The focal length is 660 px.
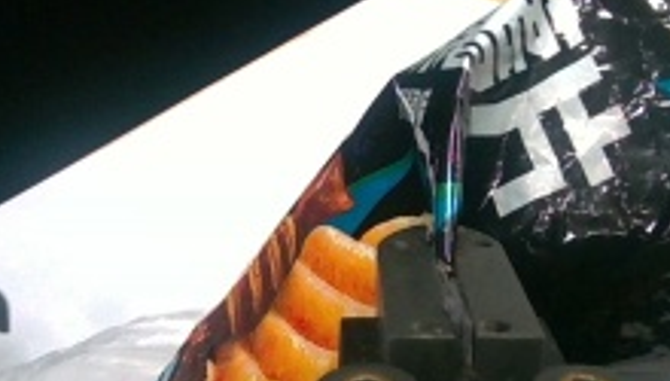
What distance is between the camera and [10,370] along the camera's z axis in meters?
0.355

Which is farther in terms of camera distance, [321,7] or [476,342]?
[321,7]

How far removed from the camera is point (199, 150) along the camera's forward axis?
47.0 cm

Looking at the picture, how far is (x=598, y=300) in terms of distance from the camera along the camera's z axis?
0.109 m

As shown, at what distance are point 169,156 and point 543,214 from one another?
15.69 inches

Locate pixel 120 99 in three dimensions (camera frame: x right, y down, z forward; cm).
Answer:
(-38.4, -16.2, 123.5)

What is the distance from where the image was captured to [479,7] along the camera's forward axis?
516 mm

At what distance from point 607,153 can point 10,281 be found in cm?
40.2

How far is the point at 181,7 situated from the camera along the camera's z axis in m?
1.221

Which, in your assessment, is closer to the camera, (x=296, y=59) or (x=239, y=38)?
(x=296, y=59)

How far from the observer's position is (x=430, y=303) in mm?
85

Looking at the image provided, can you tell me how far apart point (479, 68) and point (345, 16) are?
1.518ft

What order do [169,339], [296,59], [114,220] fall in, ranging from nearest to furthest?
[169,339] < [114,220] < [296,59]

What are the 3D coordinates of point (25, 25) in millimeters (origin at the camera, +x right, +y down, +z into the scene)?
(-496, -263, 1121)

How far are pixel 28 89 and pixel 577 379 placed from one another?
4.057ft

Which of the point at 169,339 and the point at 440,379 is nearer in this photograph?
the point at 440,379

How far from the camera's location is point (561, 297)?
0.109 m

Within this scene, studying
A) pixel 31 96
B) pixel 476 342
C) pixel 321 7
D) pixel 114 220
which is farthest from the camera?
pixel 321 7

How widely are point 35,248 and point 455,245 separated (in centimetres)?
39.7

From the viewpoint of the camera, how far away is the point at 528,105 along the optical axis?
11.3 centimetres

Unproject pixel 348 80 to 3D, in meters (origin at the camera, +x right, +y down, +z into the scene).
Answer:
(0.011, -0.079, 0.487)

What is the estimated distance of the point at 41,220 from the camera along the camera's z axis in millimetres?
458

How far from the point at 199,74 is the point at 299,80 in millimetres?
818
